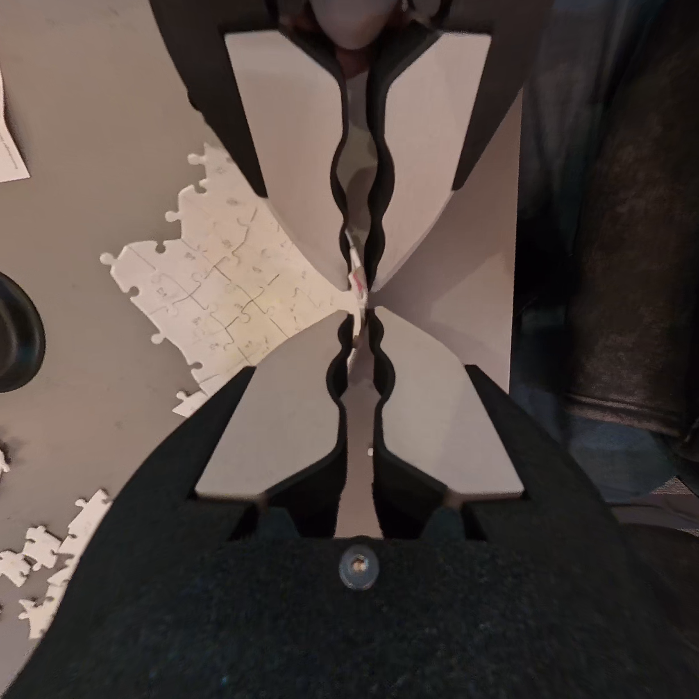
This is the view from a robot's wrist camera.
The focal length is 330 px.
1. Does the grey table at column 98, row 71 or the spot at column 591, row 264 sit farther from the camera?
spot at column 591, row 264
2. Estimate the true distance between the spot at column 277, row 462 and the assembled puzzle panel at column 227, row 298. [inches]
6.4
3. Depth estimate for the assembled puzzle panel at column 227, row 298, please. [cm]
20.9
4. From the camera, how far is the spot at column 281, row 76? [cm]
8.2
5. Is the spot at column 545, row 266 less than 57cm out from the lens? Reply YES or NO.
YES
